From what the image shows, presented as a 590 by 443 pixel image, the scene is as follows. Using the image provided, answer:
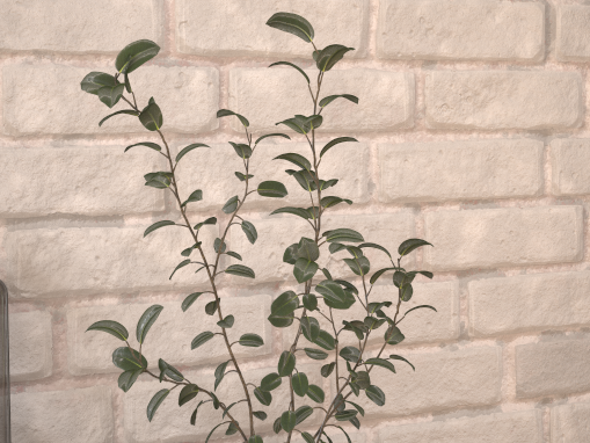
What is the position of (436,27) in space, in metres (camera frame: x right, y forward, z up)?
(0.14, 1.01, 0.19)

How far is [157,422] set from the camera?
3.16ft

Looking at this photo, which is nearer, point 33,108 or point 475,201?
point 33,108

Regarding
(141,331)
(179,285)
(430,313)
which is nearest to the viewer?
(141,331)

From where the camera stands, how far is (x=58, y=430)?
0.94 m

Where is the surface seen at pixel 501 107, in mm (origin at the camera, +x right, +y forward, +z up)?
(213, 1047, 118)

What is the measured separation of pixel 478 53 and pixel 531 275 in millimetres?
240

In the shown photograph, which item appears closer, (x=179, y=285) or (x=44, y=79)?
(x=44, y=79)

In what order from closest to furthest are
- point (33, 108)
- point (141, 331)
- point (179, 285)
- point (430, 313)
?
point (141, 331)
point (33, 108)
point (179, 285)
point (430, 313)

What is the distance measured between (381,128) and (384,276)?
147mm

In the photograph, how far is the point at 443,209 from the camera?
1038 mm

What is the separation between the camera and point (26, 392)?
92 centimetres

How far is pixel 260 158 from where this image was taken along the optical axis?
38.2 inches

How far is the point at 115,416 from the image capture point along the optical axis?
953mm

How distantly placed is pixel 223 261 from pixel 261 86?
168mm

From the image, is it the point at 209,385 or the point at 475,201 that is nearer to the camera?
the point at 209,385

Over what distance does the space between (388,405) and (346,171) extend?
0.24m

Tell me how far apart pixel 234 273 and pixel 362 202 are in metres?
0.24

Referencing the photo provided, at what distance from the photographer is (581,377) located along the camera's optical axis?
1109 mm

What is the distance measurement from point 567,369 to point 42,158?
588mm

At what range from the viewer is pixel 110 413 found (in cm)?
95

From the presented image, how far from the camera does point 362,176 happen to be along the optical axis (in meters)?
1.01

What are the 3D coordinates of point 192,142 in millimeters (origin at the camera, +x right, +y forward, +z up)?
(-94, 949, 73)
